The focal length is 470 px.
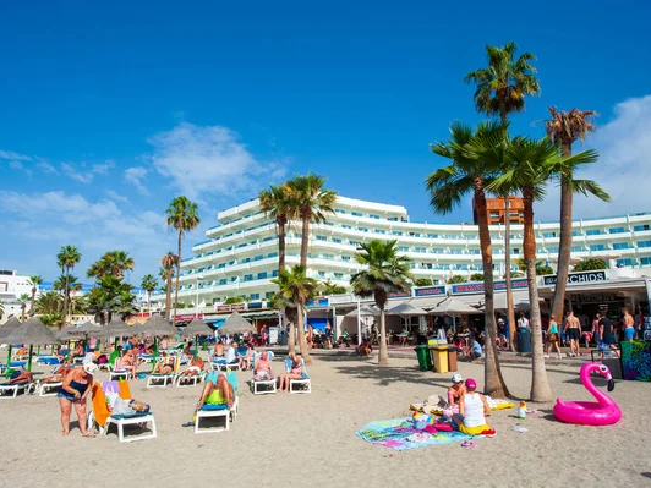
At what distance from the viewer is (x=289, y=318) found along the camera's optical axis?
22.8 m

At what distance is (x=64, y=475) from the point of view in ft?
19.7

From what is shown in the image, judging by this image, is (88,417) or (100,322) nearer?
(88,417)

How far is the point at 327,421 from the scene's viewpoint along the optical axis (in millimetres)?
8944

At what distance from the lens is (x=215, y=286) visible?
2675 inches

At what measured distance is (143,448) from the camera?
7.30 metres

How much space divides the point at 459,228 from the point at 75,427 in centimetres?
7286

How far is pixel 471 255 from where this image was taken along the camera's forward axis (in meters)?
73.2

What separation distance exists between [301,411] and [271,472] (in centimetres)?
429

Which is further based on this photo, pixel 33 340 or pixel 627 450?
pixel 33 340

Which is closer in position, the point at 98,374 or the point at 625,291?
the point at 98,374

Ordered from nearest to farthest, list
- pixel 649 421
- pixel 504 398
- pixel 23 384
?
1. pixel 649 421
2. pixel 504 398
3. pixel 23 384

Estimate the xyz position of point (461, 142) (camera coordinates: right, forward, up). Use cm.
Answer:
(327, 1129, 243)

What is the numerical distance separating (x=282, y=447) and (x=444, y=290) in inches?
990

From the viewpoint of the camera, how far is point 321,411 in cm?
999

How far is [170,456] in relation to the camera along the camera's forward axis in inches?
266

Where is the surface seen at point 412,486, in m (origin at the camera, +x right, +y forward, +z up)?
(0.97, 5.23, -2.69)

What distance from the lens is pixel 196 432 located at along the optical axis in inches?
322

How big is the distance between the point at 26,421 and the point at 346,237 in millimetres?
59234

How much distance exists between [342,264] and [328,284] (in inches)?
535

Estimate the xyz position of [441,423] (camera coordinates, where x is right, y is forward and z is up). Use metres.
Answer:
(1.91, 7.77, -2.96)

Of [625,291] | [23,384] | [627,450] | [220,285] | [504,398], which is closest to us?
[627,450]

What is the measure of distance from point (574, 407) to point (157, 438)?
23.4ft
